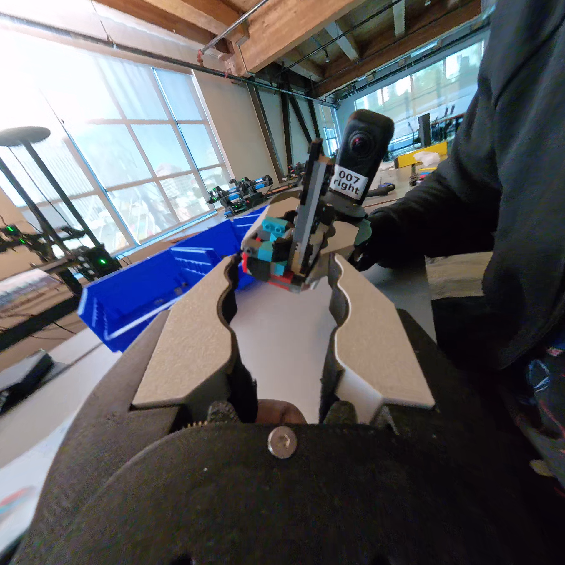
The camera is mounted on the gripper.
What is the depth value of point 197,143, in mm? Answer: 3825mm
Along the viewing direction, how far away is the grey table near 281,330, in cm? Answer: 32.7cm
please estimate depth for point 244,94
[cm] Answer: 485.1cm
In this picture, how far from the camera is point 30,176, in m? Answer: 2.003m
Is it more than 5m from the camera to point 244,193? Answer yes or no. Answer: no
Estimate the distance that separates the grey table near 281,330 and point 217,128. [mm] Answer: 4787mm
